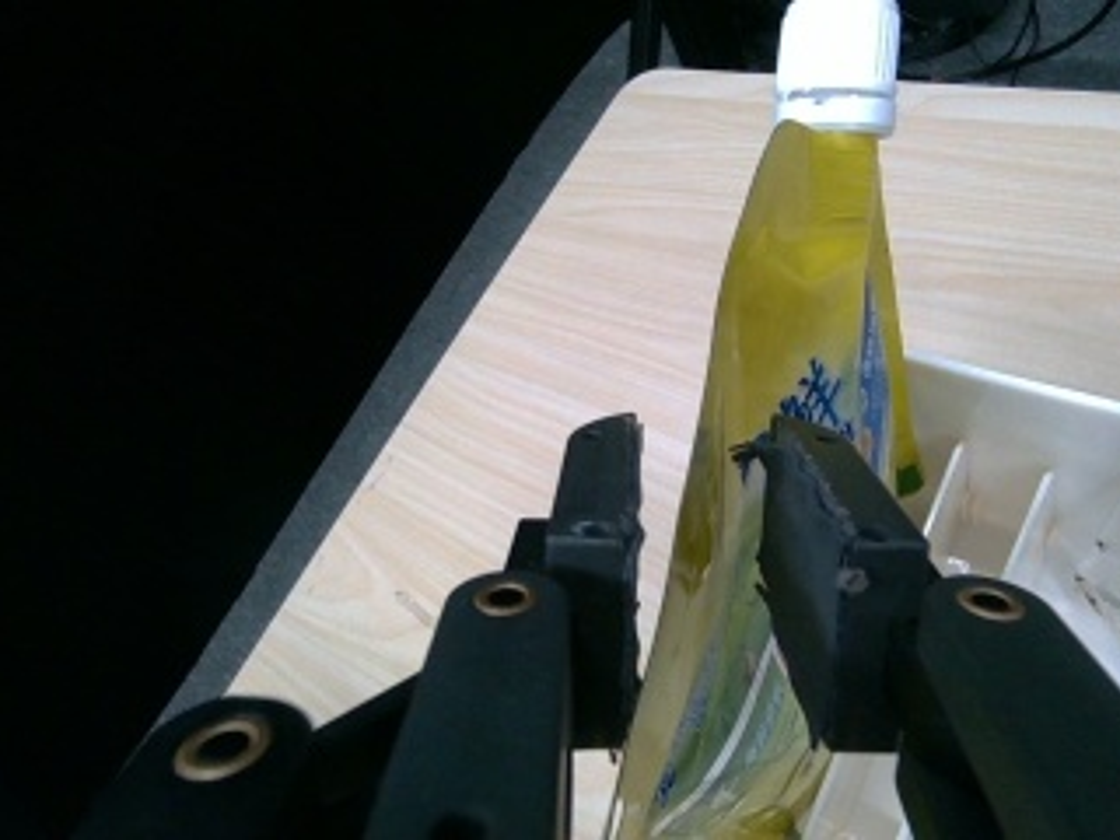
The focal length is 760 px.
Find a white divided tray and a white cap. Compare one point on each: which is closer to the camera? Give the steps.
White divided tray: pixel (1030, 446), depth ~ 21.7 cm
White cap: pixel (841, 33), depth ~ 9.3 cm
Comparison: 9.3 < 21.7
Answer: white cap
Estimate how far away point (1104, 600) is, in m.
0.23
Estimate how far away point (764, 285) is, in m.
0.10
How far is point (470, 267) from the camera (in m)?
1.47
